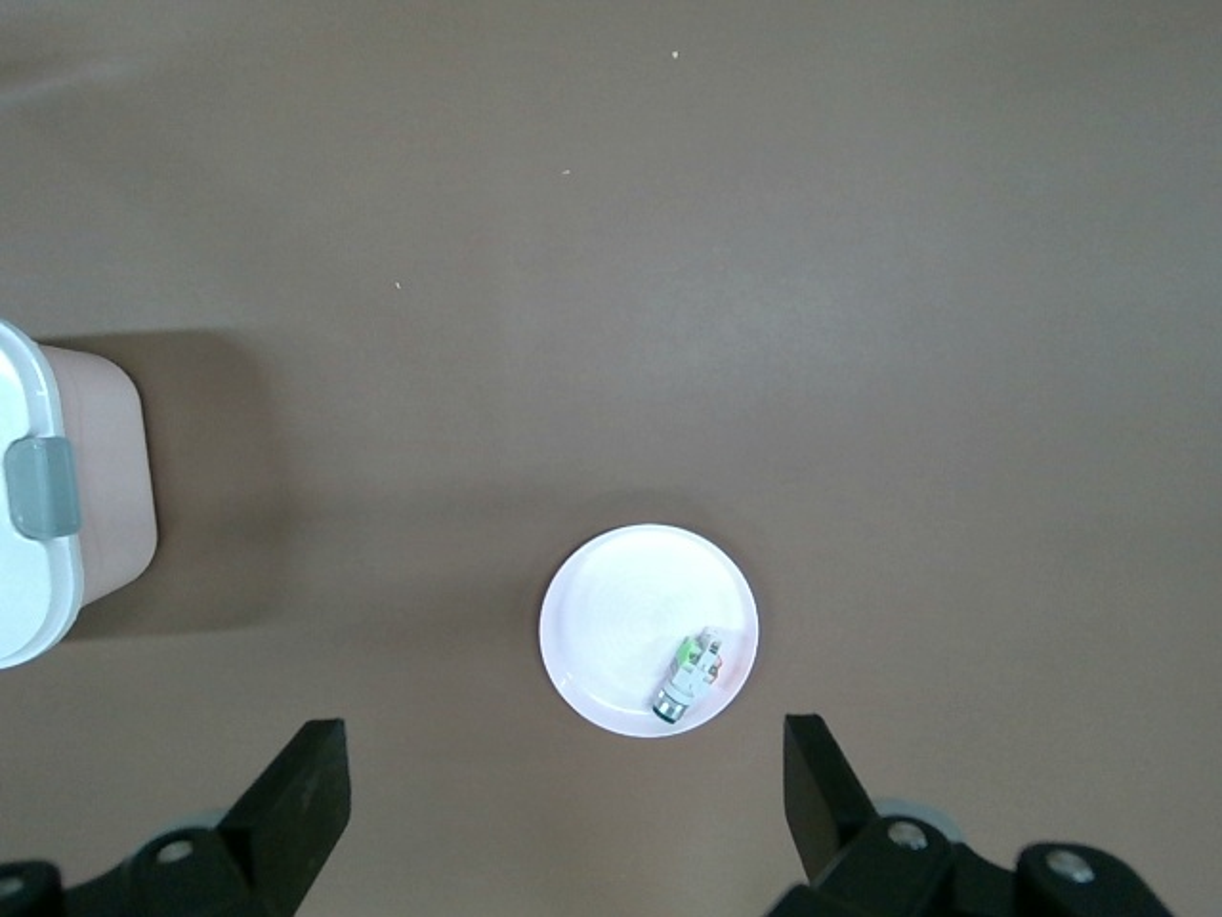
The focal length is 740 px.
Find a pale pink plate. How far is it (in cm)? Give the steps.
Position in the image: (602, 631)
Endpoints: (539, 631), (758, 631)
Size in the image = 758 - 539 = 219 px
Real size ~ 18.6 cm
Depth = focal length * real size / size in the image = 740 * 18.6 / 219 = 62.8 cm
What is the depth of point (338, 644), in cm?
64.1
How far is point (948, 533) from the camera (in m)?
0.631
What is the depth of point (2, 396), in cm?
46.6
